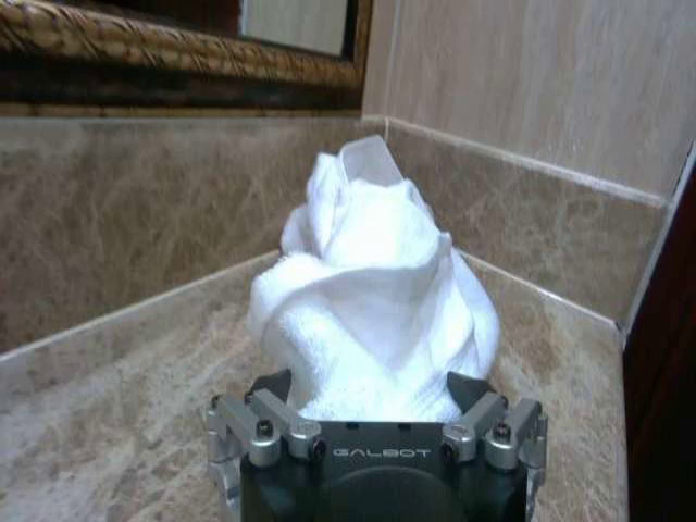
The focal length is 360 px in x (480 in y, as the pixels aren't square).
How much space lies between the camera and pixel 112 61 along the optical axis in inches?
9.59

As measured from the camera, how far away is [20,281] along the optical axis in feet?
0.762

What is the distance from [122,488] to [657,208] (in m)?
0.515

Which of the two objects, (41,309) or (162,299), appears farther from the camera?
(162,299)

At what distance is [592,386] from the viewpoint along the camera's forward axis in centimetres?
32.9

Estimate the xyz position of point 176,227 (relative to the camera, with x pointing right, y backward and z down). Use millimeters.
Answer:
(-156, -313, -24)

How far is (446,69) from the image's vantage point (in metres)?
0.502

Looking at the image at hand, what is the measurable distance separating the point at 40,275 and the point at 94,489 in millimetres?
127

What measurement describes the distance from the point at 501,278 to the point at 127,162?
42.7cm

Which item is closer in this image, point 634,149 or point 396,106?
point 634,149

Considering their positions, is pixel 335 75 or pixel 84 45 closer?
pixel 84 45

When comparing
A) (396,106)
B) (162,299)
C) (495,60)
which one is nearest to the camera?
(162,299)

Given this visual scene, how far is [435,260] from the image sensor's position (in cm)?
22.3

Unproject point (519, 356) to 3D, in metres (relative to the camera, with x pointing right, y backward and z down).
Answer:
(0.161, -0.346, 0.067)

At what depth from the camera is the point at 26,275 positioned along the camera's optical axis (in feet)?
0.769

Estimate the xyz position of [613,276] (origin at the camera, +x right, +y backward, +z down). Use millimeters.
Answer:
(307, -417, 11)

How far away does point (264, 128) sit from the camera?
1.205 feet

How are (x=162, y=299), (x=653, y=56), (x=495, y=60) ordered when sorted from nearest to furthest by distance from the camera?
(x=162, y=299) < (x=653, y=56) < (x=495, y=60)

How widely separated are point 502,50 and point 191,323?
0.442m

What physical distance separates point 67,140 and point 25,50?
4.2 centimetres

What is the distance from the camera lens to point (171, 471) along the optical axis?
0.199m

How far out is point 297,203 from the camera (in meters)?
0.425

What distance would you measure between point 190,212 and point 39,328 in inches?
4.90
